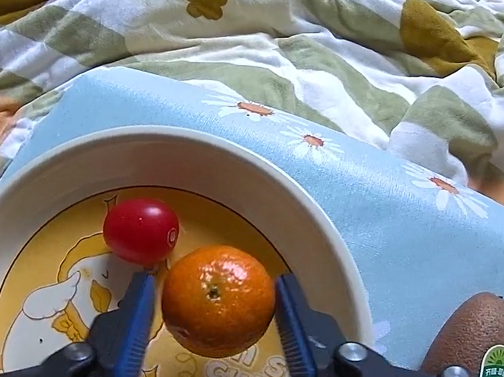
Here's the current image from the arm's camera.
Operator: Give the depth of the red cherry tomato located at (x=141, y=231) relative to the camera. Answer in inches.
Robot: 5.9 in
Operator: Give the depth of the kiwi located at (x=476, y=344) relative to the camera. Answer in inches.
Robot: 4.1 in
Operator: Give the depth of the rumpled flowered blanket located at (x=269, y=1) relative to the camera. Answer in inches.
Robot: 18.7 in
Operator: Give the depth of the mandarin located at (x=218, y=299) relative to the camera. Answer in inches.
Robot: 3.8 in
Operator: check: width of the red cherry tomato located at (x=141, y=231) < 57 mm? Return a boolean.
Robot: true
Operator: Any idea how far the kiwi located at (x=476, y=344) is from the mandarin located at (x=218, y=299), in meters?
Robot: 0.110 m
